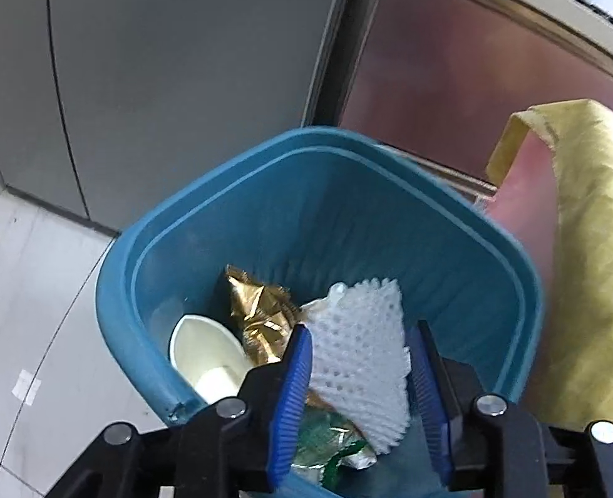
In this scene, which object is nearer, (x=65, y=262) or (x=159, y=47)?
(x=159, y=47)

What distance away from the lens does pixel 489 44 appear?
463 millimetres

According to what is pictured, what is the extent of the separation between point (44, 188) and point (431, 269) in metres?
1.043

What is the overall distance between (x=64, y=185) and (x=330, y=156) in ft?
2.879

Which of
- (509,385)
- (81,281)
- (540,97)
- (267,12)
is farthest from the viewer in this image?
(81,281)

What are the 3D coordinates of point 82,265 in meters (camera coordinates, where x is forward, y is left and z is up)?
(0.901, 0.599, -0.047)

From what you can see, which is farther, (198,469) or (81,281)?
(81,281)

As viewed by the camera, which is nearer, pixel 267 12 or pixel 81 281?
pixel 267 12

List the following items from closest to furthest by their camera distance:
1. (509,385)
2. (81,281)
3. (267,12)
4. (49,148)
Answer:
1. (509,385)
2. (267,12)
3. (49,148)
4. (81,281)

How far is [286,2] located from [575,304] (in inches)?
18.13

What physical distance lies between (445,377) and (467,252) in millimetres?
164

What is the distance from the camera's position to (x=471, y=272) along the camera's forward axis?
235 mm

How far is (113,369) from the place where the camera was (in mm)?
762

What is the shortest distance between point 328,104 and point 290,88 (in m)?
0.131

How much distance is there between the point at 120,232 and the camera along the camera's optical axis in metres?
0.922

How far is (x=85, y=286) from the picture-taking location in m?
0.867

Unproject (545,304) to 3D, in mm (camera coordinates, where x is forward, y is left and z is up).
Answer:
(192, -137, -34)

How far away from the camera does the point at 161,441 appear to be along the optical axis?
0.078 m

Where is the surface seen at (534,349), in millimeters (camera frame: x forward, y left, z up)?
(169, -115, -53)

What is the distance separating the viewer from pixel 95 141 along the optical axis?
69.7 centimetres

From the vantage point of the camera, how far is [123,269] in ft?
0.505

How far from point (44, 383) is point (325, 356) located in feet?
2.691

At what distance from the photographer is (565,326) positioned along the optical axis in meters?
0.156
